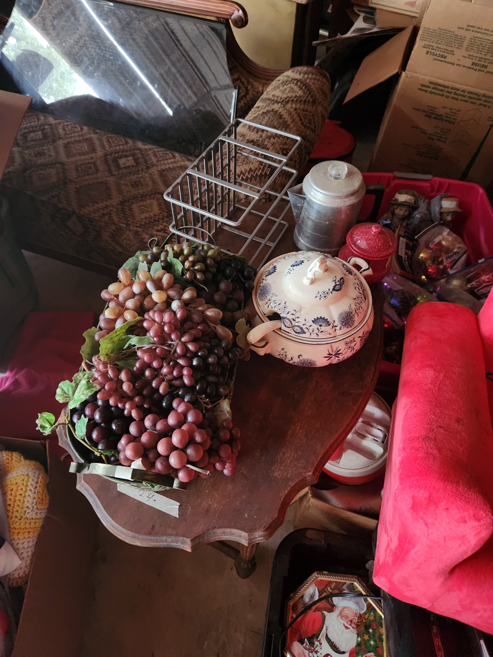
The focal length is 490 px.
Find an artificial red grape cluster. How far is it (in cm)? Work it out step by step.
Location: (162, 437)
Endpoints: (72, 418), (237, 453)
Size in pixels = √((237 - 72)² + (453 - 418)²) = 169 px
Actual size ≈ 27.4 cm
Depth = focal length × actual size / size in pixels = 490 × 27.4 / 169 = 79.4 cm
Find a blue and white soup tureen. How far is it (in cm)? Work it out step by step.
Location: (311, 309)
Endpoints: (253, 323), (370, 294)
Size in pixels = √((370 - 253)² + (323 - 294)²) = 121 px
Actual size ≈ 22.6 cm
Depth = focal length × actual size / size in pixels = 490 × 22.6 / 121 = 91.5 cm
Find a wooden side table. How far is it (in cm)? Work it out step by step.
Location: (265, 457)
Endpoints: (134, 543), (381, 349)
Size in pixels = √((381 - 134)² + (543 - 349)²) = 314 px
Actual size ≈ 57.0 cm
Depth = focal length × actual size / size in pixels = 490 × 57.0 / 314 = 88.9 cm
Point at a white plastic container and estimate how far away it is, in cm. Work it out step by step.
Location: (363, 446)
Endpoints: (344, 483), (386, 402)
Size in pixels = √((386 - 344)² + (483 - 402)²) = 91 px
Actual size ≈ 24.5 cm
Depth = focal length × actual size / size in pixels = 490 × 24.5 / 91 = 131.9 cm
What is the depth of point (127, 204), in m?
1.781
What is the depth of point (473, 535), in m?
0.797
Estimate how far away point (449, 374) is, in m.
0.956
